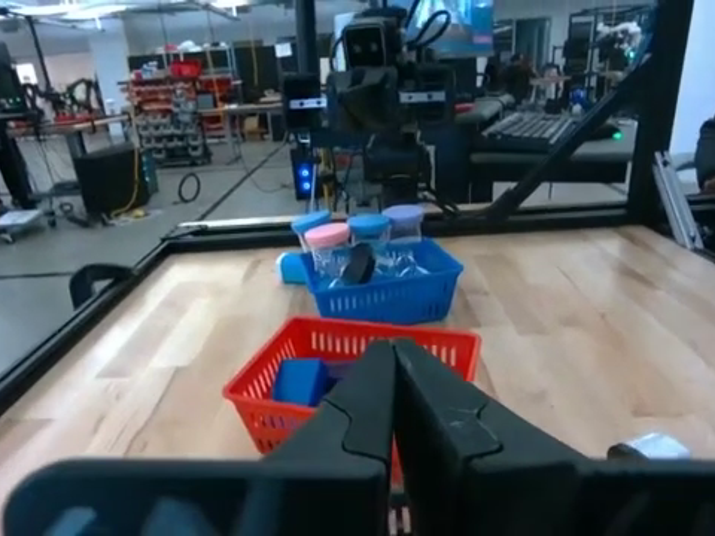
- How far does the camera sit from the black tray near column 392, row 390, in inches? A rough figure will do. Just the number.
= 3
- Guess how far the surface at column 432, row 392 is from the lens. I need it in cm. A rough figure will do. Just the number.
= 8
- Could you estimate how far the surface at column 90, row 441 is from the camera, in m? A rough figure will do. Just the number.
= 0.35
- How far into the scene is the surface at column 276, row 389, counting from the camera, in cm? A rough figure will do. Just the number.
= 35
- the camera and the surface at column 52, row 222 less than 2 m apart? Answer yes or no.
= No
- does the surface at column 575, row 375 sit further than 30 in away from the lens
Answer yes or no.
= No
